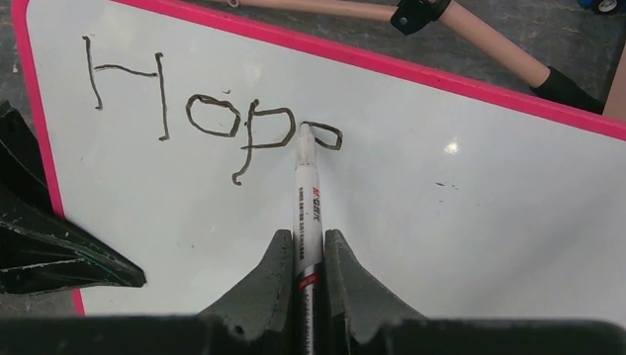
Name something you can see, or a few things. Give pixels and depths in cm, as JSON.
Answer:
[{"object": "marker", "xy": [307, 183], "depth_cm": 14.4}, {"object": "board", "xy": [513, 207], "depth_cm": 18.7}]

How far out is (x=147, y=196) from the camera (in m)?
0.23

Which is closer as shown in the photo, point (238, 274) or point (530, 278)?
point (530, 278)

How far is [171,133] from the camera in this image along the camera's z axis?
0.662ft

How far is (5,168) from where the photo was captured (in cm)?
24.0

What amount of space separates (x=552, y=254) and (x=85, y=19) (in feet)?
0.76

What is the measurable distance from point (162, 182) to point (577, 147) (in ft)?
0.62

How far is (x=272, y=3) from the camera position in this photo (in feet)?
1.30

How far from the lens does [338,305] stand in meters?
0.08

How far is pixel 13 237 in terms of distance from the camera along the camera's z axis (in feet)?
0.78

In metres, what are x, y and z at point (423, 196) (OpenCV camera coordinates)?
(0.050, 0.009, 0.193)

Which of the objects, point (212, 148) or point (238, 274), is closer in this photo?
point (212, 148)

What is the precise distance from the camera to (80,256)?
249 mm

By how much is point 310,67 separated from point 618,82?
278 mm

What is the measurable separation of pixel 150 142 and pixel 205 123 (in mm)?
33

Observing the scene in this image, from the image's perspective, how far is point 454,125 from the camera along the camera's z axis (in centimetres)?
17.3

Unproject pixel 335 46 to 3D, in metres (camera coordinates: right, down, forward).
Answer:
(0.009, -0.050, 0.166)
